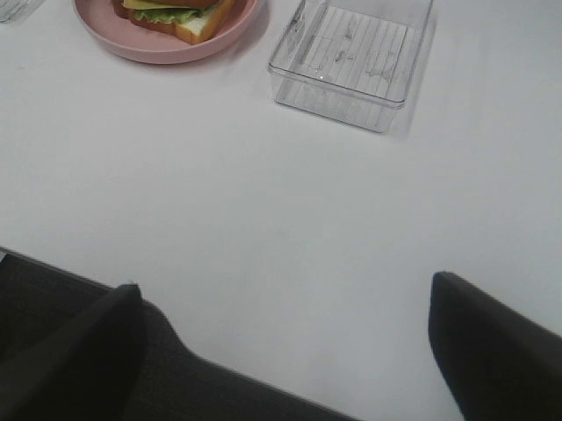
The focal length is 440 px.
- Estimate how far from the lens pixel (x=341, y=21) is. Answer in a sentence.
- Pixel (x=341, y=21) is at a depth of 50.3 centimetres.
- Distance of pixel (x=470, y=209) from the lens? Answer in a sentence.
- Along the camera's viewing axis, pixel (x=470, y=209) is 39.2 centimetres out.
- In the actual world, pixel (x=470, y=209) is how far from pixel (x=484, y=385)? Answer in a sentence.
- Pixel (x=470, y=209) and pixel (x=484, y=385) sit about 33.4 centimetres from each other.
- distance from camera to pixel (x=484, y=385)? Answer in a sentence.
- Relative to the camera, pixel (x=484, y=385) sits at a depth of 8.5 centimetres.
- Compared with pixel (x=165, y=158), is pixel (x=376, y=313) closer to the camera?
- yes
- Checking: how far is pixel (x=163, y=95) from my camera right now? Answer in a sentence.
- By my estimate, pixel (x=163, y=95) is 43.4 centimetres from the camera.
